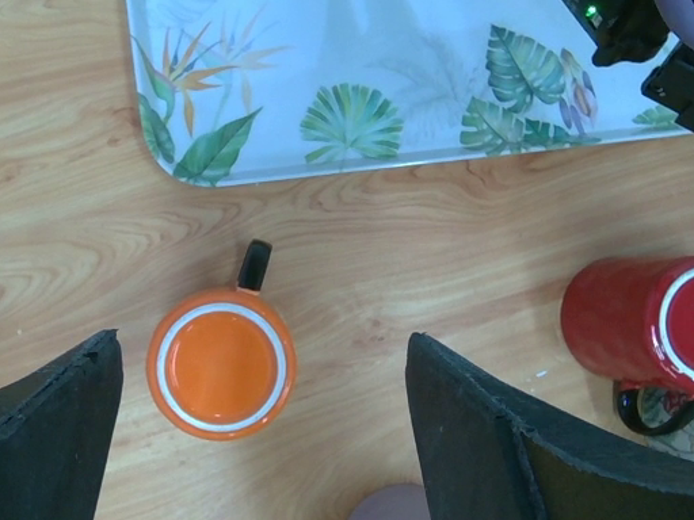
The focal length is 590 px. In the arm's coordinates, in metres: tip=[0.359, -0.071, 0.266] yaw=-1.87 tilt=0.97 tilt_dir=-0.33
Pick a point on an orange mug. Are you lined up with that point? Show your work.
Orange mug: at (220, 359)
Where the gripper would land if it went straight down: (248, 330)
Gap right in the image ≈ -0.015 m
Gap up in the image ≈ -0.016 m
Image right, in the arm's axes = (cos(yaw), sin(yaw)) = (cos(-1.87), sin(-1.87)) = (-0.295, -0.956)
Image up, in the arm's axes = (-sin(yaw), cos(yaw)) = (0.956, -0.295)
Move = gap right * image right + gap up * image up = -0.015 * (-0.295, -0.956) + (-0.016) * (0.956, -0.295) = (-0.011, 0.019) m
New position = tip + move = (0.359, -0.071) + (-0.011, 0.019) = (0.348, -0.052) m
Length of the move = sqrt((-0.011)^2 + 0.019^2) = 0.022 m
Lined up (within 0.02 m)? 0.022 >= 0.02, so no
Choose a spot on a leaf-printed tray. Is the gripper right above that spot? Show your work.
Leaf-printed tray: at (339, 57)
Where the gripper would land if it went straight down: (248, 330)
Gap right in the image ≈ 0.062 m
Gap up in the image ≈ 0.190 m
Image right, in the arm's axes = (cos(yaw), sin(yaw)) = (cos(-1.87), sin(-1.87)) = (-0.295, -0.956)
Image up, in the arm's axes = (-sin(yaw), cos(yaw)) = (0.956, -0.295)
Move = gap right * image right + gap up * image up = 0.062 * (-0.295, -0.956) + 0.190 * (0.956, -0.295) = (0.163, -0.115) m
New position = tip + move = (0.359, -0.071) + (0.163, -0.115) = (0.522, -0.186) m
Length of the move = sqrt(0.163^2 + (-0.115)^2) = 0.199 m
Lined up (within 0.02 m)? 0.199 >= 0.02, so no
